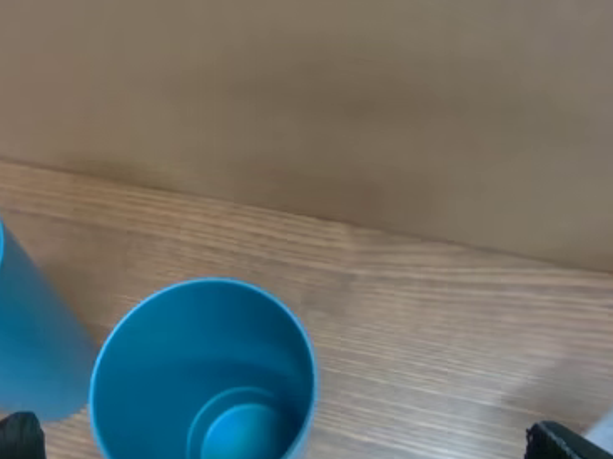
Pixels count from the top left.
Query: Tell me if pixel (x=111, y=119) is farther away than pixel (x=580, y=147).
(A) No
(B) Yes
Result: B
Query: Between pixel (x=27, y=119) and pixel (x=281, y=132), which is at greater depth?
(A) pixel (x=27, y=119)
(B) pixel (x=281, y=132)
Result: A
Query: I'm trying to tell which is farther from the camera, pixel (x=328, y=284) or pixel (x=281, y=444).
(A) pixel (x=281, y=444)
(B) pixel (x=328, y=284)
Result: B
Query: How far from pixel (x=111, y=119) is pixel (x=87, y=346)?
(A) 3.4 inches
(B) 24.6 inches
(C) 6.6 inches
(D) 12.7 inches
Result: C
Query: At what distance from the camera does pixel (x=87, y=346) appear?
(A) 14.6 inches
(B) 8.3 inches
Result: A
